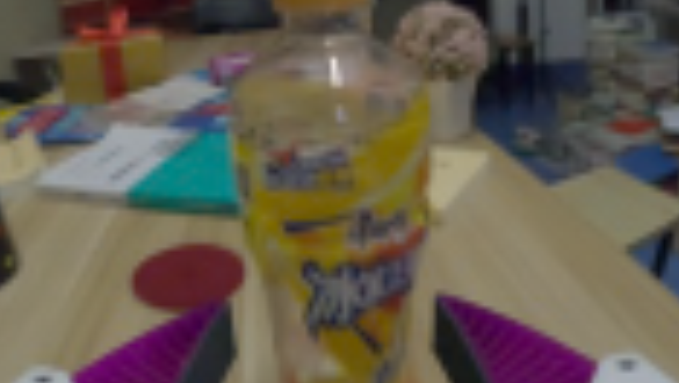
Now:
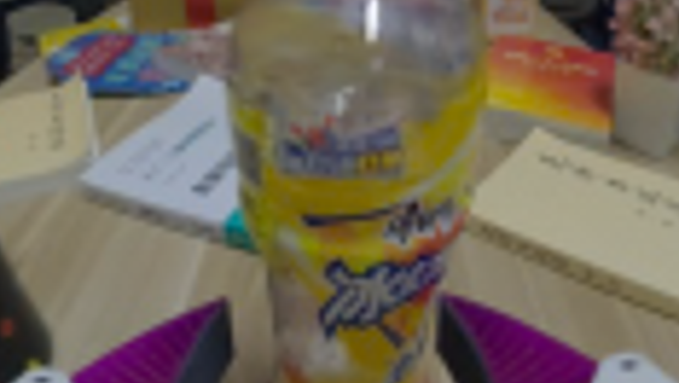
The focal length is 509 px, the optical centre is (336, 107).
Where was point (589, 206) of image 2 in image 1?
hidden
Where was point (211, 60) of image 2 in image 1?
[122, 116]
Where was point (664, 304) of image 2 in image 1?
hidden
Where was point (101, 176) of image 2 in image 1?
[49, 181]
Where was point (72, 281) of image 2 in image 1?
[31, 234]
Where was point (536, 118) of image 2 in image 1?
hidden
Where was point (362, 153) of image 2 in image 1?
moved
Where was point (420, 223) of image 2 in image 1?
moved
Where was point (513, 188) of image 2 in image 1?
hidden
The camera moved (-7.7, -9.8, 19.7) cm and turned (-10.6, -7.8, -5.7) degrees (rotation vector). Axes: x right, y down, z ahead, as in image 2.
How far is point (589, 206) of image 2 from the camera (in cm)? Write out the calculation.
Same point in image 1: hidden, so can't triangulate
Depth by eye ≈ 32.5 cm
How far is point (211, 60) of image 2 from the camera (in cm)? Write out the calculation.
Same point in image 1: (122, 116)
Lens distortion: too large to triangulate
Depth by eye ≈ 56.7 cm
